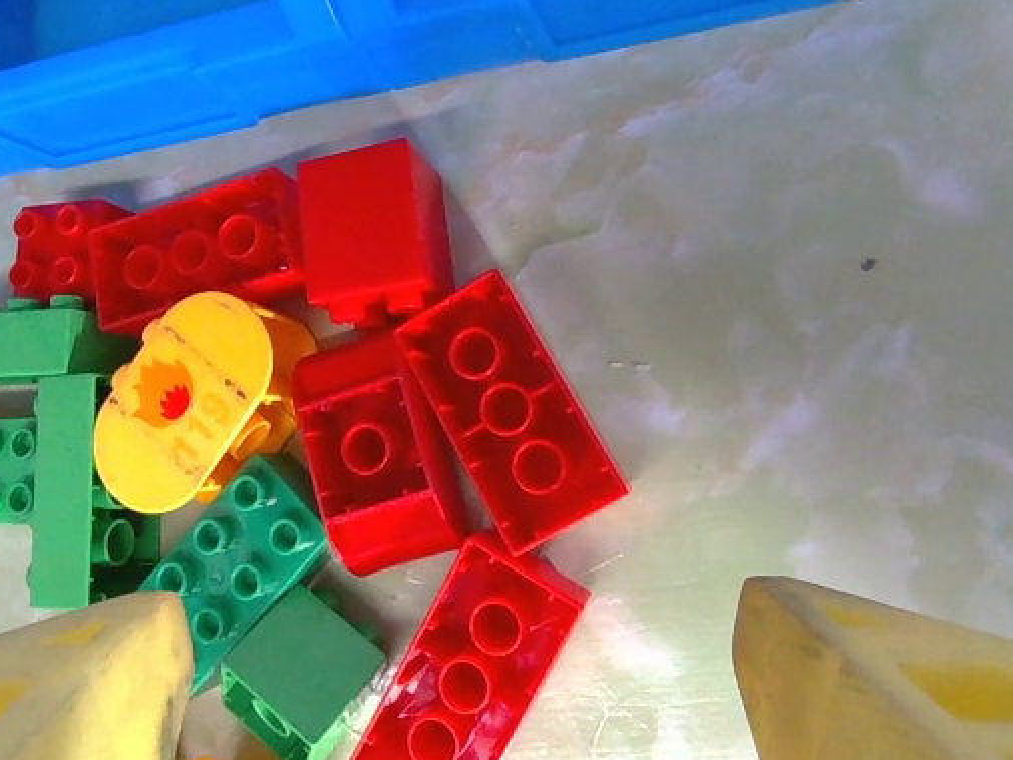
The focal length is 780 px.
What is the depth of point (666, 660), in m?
0.194
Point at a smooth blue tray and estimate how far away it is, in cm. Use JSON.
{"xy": [25, 1], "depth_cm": 27.4}
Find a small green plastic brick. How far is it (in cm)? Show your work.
Pixel: (301, 666)
Endpoints: (252, 630), (343, 715)
Apparent span = √((343 - 252)² + (715 - 630)²) = 125 px
Physical span ≈ 3.1 cm
Distance = focal length × physical span / apparent span = 780 × 3.1 / 125 = 19.3 cm
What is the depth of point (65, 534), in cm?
21.1
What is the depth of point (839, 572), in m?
0.186
